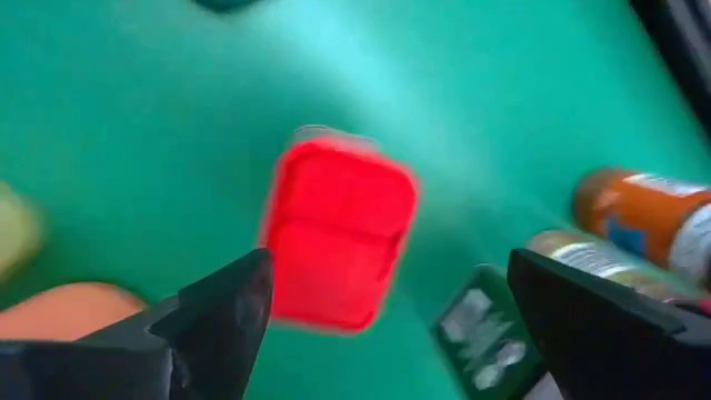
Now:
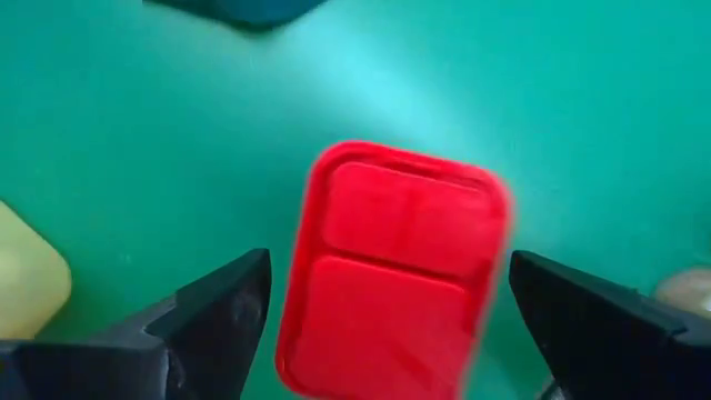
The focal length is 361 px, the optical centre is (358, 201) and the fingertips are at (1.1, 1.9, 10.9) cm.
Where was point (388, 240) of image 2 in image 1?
[335, 212]
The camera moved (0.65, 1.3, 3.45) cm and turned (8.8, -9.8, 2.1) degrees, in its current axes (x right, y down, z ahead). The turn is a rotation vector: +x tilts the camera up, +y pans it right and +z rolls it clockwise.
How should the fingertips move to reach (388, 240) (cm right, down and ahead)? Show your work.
In image 1: (335, 212)
Lens distortion: small
Corrected for the turn = (335, 212) rotated by (-8.8, 9.8, -2.1) degrees = (399, 268)
Disparity in y = 268 - 240 = 28 px
Pixels from centre = 268 - 201 = 67 px
Depth = (focal length · move down - pixels from centre · move ahead) / disparity = (361 · 1.3 - 67 · 3.45) / 28 = (469.3 - 231.15) / 28 = 238.15 / 28 = 8.5 cm
Right of the camera = (x - centre x) · depth / focal length = (388 - 358) · 8.5 / 361 = 0.7 cm
Down from the camera = (y - centre y) · depth / focal length = (240 - 201) · 8.5 / 361 = 0.9 cm
Offset = (right, down, depth) - fingertips = (0.7, 0.9, 8.5) - (1.1, 1.9, 10.9) = (-0.4, -1.0, -2.4) cm
Is that point where the fingertips would close? maybe
